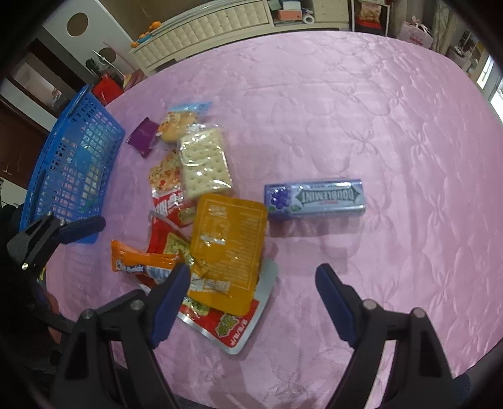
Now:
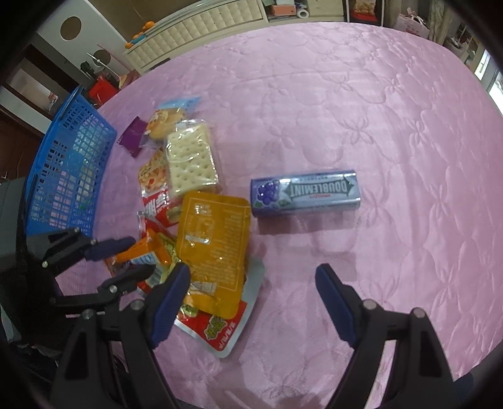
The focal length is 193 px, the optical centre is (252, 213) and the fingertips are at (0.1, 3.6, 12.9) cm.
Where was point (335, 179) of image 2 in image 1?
[343, 187]
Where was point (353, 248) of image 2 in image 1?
[356, 251]
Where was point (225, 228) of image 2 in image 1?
[240, 230]
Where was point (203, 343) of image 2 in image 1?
[214, 341]
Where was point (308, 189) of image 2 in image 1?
[318, 195]
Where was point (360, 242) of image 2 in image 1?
[363, 246]
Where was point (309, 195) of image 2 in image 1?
[319, 201]
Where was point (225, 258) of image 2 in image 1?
[240, 258]
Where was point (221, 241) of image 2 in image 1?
[236, 242]
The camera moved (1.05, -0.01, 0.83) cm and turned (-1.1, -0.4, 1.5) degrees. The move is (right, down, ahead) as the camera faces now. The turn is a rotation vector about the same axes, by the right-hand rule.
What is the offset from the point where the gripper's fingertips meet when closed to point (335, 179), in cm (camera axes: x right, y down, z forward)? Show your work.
Same point in image 1: (343, 187)
Lens distortion: small
Without the rotation = (343, 187) rotated by (1.1, 0.4, -1.5) degrees = (344, 181)
Shift in x = 344 - 335 = 9 px, too small to triangulate
Depth by eye ≈ 12.4 cm
Right of the camera ≈ 5.7 cm
Down from the camera ≈ -2.4 cm
Offset = (right, down, depth) - fingertips = (5.7, -2.4, 12.4) - (0.1, 3.6, 12.9) = (5.6, -6.0, -0.5) cm
Would the fingertips close on that exact spot? no
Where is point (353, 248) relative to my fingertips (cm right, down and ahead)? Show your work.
Same point in image 1: (356, 251)
Lens distortion: too large to triangulate
Depth by eye ≈ 12.3 cm
Right of the camera ≈ 7.2 cm
Down from the camera ≈ 2.5 cm
Offset = (right, down, depth) - fingertips = (7.2, 2.5, 12.3) - (0.1, 3.6, 12.9) = (7.1, -1.1, -0.6) cm
Would the fingertips close on that exact spot? no
